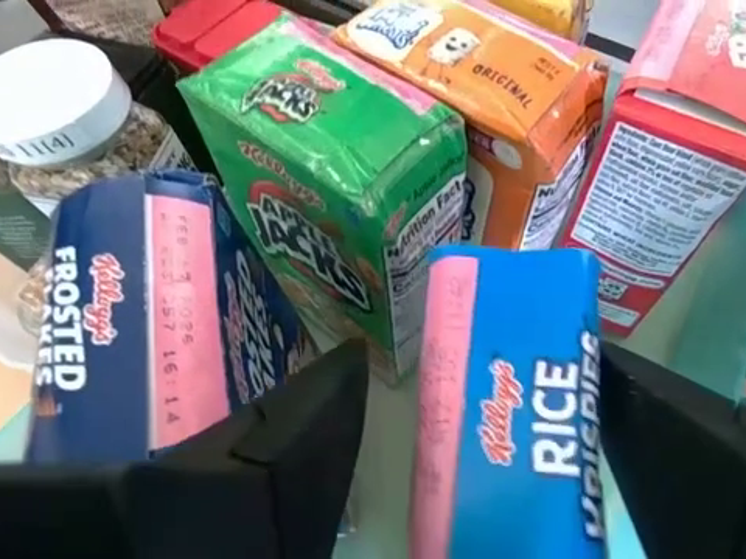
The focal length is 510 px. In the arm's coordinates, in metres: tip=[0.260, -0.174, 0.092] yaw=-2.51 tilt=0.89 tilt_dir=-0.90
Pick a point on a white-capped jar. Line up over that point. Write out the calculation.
White-capped jar: pixel (48, 107)
Spot straight below the gripper: (483, 361)
Offset right in the picture: about -0.128 m
Offset up in the picture: about 0.080 m
Picture right, in the arm's axes = (cos(yaw), sin(yaw)) = (cos(-2.51), sin(-2.51)) = (-0.807, -0.590)
Picture up, in the arm's axes = (-sin(yaw), cos(yaw)) = (0.590, -0.807)
Move = offset right * picture right + offset up * picture up = -0.128 * (-0.807, -0.590) + 0.080 * (0.590, -0.807) = (0.150, 0.011) m
Target = tip + move = (0.260, -0.174) + (0.150, 0.011) = (0.410, -0.163) m
Length of the move = sqrt(0.150^2 + 0.011^2) = 0.150 m
Lined up before moving (within 0.02 m)? 0.150 >= 0.02, so no
